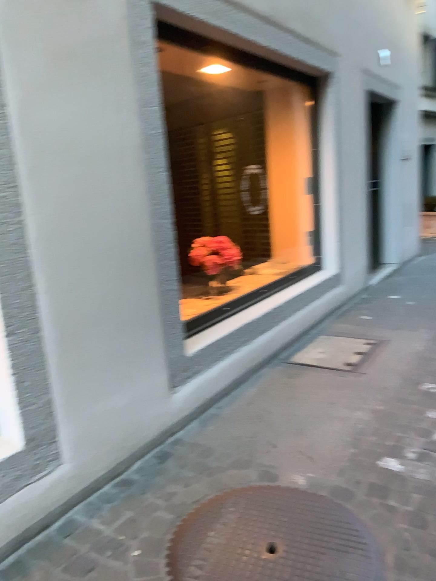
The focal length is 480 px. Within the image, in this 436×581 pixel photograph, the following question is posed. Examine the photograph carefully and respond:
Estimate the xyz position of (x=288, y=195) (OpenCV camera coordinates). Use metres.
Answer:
(0.66, -0.82, 4.48)

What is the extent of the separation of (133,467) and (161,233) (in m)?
1.07

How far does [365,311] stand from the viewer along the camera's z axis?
444 centimetres

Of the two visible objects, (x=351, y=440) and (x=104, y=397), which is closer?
(x=104, y=397)

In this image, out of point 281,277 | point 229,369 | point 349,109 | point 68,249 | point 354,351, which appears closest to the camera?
point 68,249

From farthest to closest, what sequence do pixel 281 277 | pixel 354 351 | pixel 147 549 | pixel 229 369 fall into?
pixel 281 277 → pixel 354 351 → pixel 229 369 → pixel 147 549

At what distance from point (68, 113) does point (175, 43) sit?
1.11m

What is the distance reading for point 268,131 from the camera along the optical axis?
442 centimetres

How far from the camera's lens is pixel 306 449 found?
7.32 ft

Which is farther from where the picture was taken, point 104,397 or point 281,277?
point 281,277

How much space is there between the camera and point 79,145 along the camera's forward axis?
73.6 inches

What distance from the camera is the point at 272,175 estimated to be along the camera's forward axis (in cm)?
449

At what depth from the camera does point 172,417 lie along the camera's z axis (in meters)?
2.43

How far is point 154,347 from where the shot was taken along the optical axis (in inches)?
90.7

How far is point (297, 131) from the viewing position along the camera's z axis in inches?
172

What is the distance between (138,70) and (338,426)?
1.92 metres

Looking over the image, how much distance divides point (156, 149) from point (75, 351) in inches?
39.3

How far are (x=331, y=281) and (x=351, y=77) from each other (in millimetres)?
1858

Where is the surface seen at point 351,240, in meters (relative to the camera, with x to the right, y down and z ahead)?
(1.33, -0.43, 4.79)

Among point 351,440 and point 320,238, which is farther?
point 320,238

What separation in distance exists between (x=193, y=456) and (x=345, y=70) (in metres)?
3.55

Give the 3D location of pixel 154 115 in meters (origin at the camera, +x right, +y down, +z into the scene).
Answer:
(-0.29, -0.78, 2.24)

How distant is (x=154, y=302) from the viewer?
2309 millimetres
